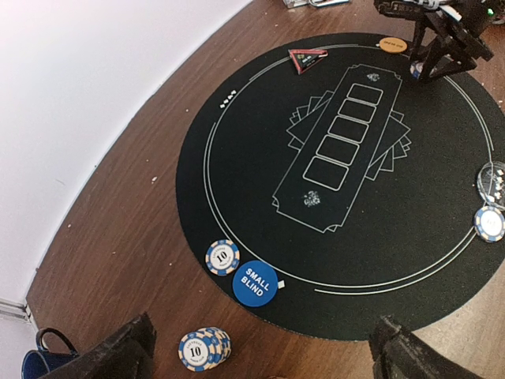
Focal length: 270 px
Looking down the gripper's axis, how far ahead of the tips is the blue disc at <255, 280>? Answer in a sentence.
Along where the gripper points, the separation between its tips and the blue disc at <255, 280> is 14.3 centimetres.

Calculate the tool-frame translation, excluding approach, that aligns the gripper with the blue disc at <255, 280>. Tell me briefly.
Move the gripper 0.7 centimetres left and 10.0 centimetres down.

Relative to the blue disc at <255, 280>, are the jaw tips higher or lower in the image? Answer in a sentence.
In the image, the jaw tips appear lower than the blue disc at <255, 280>.

